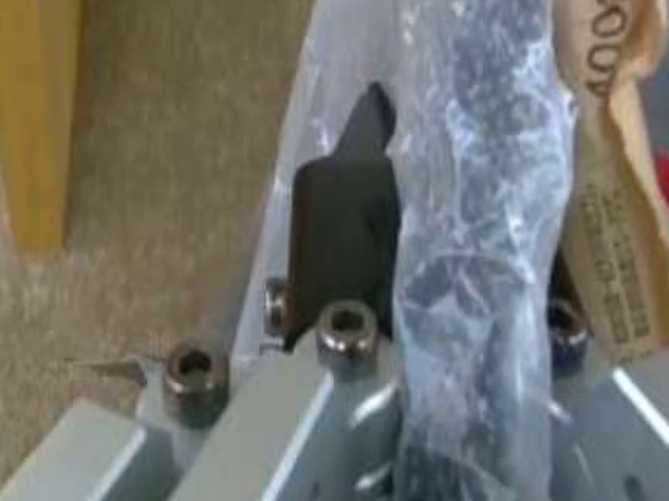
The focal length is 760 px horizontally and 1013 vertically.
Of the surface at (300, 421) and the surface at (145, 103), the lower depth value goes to the surface at (300, 421).
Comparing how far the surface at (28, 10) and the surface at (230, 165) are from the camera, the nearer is the surface at (28, 10).
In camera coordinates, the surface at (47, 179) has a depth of 14.1 in.
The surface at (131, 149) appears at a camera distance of 17.3 in.
